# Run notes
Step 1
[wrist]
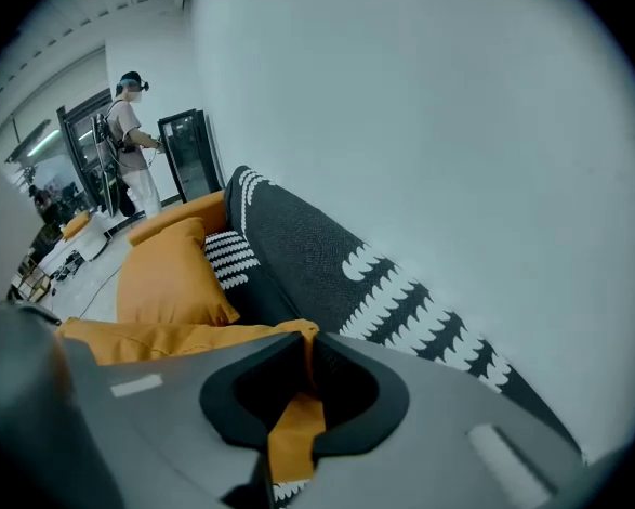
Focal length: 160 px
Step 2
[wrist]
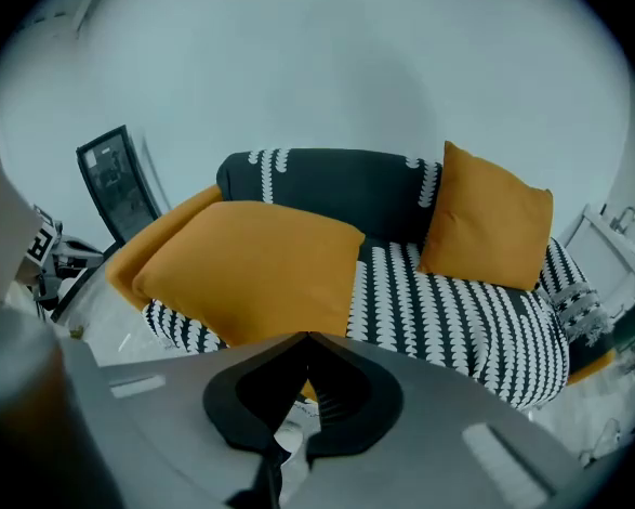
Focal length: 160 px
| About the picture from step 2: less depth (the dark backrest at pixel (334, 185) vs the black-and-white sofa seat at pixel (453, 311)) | the black-and-white sofa seat |
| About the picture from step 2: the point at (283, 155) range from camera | 56.7 centimetres |
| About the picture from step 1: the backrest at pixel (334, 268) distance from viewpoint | 29.5 centimetres |
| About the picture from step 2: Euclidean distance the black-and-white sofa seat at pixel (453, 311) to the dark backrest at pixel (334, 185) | 53.9 centimetres |
